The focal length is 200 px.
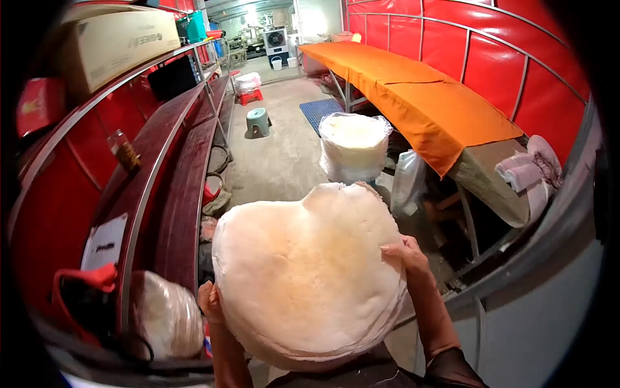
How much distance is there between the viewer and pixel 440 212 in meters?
1.433

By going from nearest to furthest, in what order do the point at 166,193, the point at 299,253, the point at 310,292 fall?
the point at 310,292, the point at 299,253, the point at 166,193

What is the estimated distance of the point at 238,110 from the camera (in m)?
2.907

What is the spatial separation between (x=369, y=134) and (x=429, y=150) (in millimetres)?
403

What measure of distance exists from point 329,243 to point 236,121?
9.788 ft

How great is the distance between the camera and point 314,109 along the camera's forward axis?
2739 millimetres

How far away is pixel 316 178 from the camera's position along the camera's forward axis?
1.872 metres

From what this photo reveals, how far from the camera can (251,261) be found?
31.3 cm

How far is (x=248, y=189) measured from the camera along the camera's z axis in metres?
1.846

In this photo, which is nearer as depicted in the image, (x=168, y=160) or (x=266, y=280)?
(x=266, y=280)

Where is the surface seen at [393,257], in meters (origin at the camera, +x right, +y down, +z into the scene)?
(0.151, 0.109, 0.313)

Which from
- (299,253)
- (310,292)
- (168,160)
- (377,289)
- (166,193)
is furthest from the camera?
(168,160)

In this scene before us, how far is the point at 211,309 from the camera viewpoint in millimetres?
257

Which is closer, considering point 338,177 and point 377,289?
point 377,289

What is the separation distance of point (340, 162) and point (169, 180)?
1.211m

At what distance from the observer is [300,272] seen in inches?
15.01

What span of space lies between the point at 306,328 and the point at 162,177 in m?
1.502

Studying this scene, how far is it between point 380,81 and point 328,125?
679 mm

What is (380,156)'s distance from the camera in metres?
1.275

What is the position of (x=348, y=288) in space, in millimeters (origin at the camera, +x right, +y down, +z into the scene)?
(77, 171, 329)

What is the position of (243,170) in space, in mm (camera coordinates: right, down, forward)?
(-684, -273, 2055)

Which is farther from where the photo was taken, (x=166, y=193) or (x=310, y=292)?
(x=166, y=193)

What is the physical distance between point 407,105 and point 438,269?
48.97 inches
